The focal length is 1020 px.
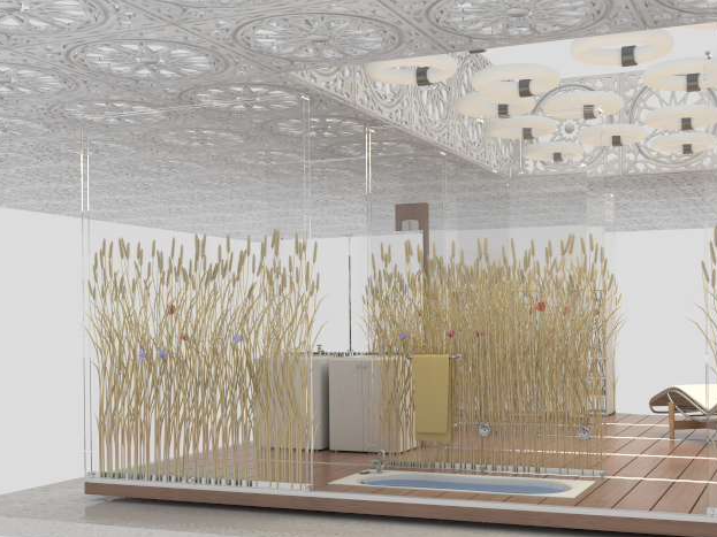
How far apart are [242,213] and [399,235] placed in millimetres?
1405

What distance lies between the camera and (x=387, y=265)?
25.6 ft

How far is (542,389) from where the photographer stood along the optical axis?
7.26 metres

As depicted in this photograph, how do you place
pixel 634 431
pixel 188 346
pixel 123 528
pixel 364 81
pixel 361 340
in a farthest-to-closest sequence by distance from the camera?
pixel 634 431 > pixel 361 340 > pixel 364 81 > pixel 188 346 > pixel 123 528

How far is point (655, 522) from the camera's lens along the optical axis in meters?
5.72

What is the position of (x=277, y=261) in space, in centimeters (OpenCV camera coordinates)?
(-53, -4, 677)

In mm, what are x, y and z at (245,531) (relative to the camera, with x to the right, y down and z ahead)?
(-689, 1609, 6162)

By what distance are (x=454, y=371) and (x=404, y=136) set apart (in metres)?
1.82

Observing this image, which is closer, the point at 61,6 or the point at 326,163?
the point at 61,6

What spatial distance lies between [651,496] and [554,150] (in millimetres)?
2532

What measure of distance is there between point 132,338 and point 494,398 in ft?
8.63

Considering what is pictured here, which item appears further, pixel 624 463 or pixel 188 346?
pixel 624 463

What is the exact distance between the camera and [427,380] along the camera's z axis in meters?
7.54

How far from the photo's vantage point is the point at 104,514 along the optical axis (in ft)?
22.3

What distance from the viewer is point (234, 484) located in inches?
269

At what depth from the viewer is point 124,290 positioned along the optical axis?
7.27 metres

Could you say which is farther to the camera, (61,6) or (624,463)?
(624,463)

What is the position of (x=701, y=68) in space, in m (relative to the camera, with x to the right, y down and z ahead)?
(2.61, -1.52, 7.83)

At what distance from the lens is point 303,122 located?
6.74 meters

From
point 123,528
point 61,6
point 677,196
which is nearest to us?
point 61,6

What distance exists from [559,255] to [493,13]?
2178 mm

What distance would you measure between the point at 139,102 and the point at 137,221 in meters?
1.13

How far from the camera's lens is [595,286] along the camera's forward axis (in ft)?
23.4
